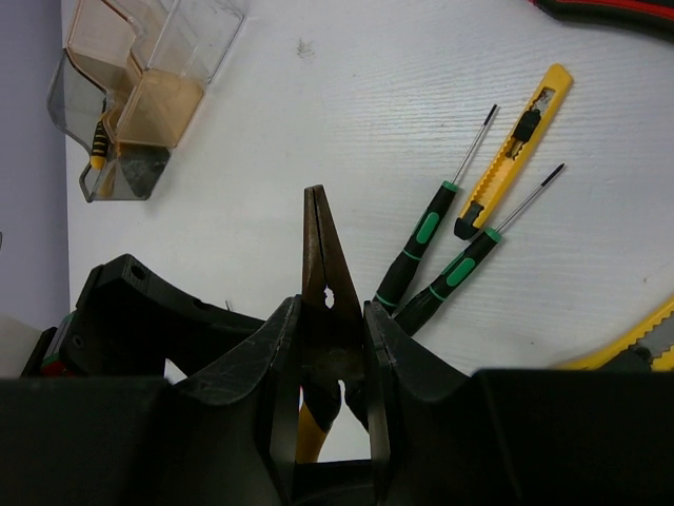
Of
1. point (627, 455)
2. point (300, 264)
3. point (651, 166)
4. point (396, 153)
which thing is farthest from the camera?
point (300, 264)

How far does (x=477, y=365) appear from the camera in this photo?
0.809 ft

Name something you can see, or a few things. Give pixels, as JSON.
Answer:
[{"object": "red-black knife", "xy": [611, 7]}]

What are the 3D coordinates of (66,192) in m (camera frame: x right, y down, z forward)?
(-0.423, -0.094, 0.652)

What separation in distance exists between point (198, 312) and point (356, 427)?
175 mm

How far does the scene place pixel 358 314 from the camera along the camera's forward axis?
0.140 meters

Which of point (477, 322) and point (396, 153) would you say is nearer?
point (477, 322)

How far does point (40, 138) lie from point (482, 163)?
0.662 m

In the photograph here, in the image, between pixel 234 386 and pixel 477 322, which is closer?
pixel 234 386

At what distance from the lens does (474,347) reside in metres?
0.247

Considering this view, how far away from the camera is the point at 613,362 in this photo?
7.69 inches

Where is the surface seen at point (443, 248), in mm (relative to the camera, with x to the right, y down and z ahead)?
(68, -2, 256)

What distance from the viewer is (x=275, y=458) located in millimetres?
82

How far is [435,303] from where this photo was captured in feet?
0.822

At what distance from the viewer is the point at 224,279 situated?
1.291 ft

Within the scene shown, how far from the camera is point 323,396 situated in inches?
5.89

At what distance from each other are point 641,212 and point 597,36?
8.8 cm

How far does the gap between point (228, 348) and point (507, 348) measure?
15.4cm
